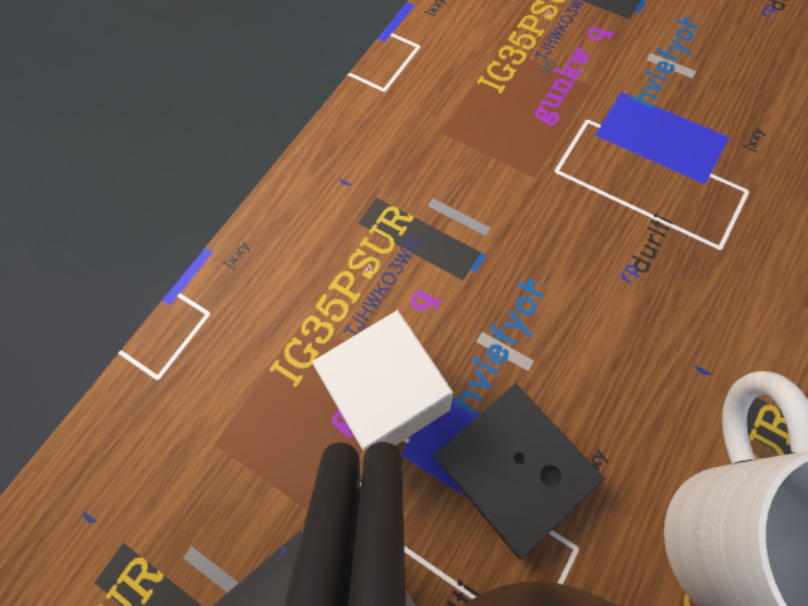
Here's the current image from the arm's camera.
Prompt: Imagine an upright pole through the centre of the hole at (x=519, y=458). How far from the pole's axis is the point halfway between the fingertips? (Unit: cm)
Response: Roughly 6.4 cm.

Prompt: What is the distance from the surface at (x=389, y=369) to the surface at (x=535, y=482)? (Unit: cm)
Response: Roughly 8.9 cm.

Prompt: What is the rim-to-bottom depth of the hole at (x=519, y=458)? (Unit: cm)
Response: Roughly 0.4 cm.

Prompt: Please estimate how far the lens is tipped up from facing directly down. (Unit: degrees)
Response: Roughly 21 degrees.

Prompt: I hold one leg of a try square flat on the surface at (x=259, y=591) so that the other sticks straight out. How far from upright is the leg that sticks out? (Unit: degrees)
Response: Roughly 45 degrees.

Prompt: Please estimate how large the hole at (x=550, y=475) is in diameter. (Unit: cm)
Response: Roughly 1.0 cm.

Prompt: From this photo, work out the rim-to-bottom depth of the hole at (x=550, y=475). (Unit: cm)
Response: Roughly 0.5 cm.

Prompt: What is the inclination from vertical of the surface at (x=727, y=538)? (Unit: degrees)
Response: Roughly 0 degrees.

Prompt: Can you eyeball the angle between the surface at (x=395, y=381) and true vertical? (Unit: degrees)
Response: Roughly 90 degrees.

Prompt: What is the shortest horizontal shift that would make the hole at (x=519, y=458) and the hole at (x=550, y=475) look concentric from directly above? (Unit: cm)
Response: Roughly 1.6 cm.

